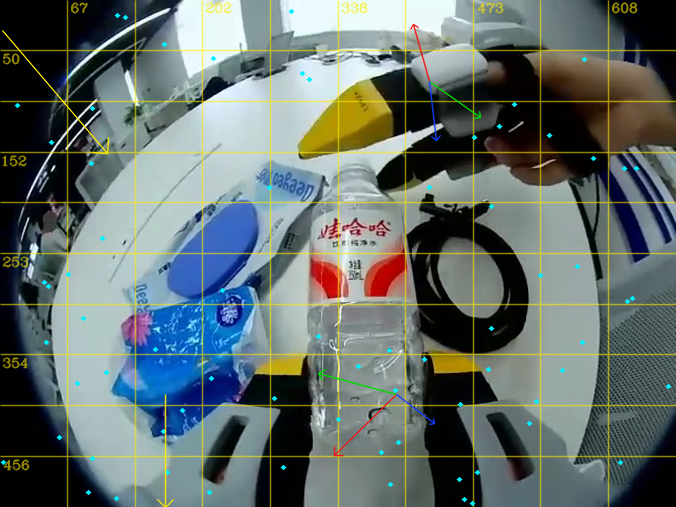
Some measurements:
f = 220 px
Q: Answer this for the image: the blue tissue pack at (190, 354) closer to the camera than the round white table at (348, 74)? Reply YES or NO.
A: YES.
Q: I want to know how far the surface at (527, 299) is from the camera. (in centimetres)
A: 13.7 centimetres.
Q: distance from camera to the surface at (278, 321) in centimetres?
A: 14.2 centimetres.
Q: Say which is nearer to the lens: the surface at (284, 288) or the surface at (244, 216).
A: The surface at (284, 288).
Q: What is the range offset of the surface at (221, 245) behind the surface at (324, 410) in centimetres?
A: 8.7 centimetres.
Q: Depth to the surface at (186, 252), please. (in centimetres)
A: 16.3 centimetres.
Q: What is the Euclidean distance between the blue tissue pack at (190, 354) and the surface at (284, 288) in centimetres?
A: 8.4 centimetres.
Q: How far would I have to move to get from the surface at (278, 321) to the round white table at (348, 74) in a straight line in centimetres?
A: 69.0 centimetres.
